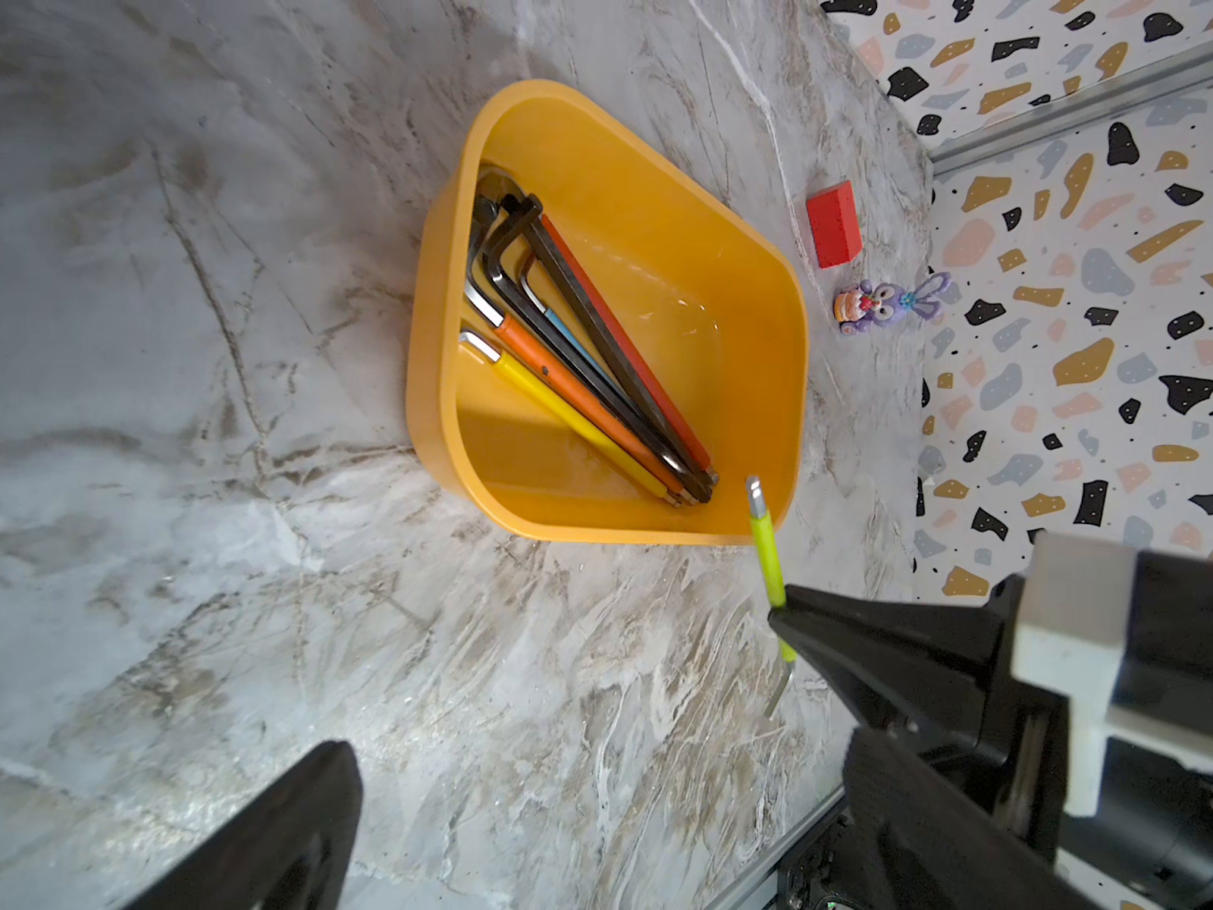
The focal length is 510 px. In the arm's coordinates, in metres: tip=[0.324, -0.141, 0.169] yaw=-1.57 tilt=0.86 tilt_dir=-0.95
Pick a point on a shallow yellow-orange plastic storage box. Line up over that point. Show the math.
Shallow yellow-orange plastic storage box: pixel (695, 282)
Going straight down, the gripper lands at: (344, 603)
Offset right in the image ≈ 0.202 m
Offset up in the image ≈ 0.162 m
Image right, in the arm's axes = (cos(yaw), sin(yaw)) = (cos(-1.57), sin(-1.57)) = (0.001, -1.000)
Image up, in the arm's axes = (-sin(yaw), cos(yaw)) = (1.000, 0.001)
Move = offset right × image right + offset up × image up = 0.202 × (0.001, -1.000) + 0.162 × (1.000, 0.001) = (0.162, -0.202) m
New position = tip + move = (0.324, -0.141) + (0.162, -0.202) = (0.486, -0.343) m
Length of the move = √(0.162² + (-0.202)²) = 0.259 m
Lined up already (within 0.02 m)? 0.259 ≥ 0.02, so no
